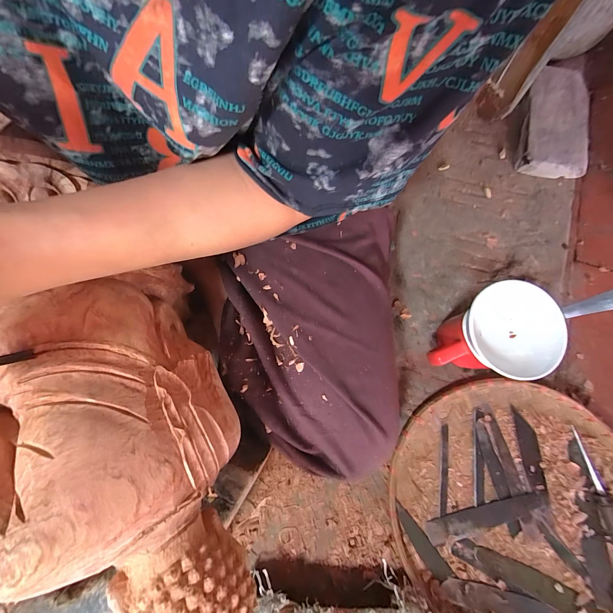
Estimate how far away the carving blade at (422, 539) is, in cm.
34.3
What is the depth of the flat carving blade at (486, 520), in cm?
34.5
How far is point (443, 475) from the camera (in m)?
0.362
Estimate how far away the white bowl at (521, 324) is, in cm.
31.3
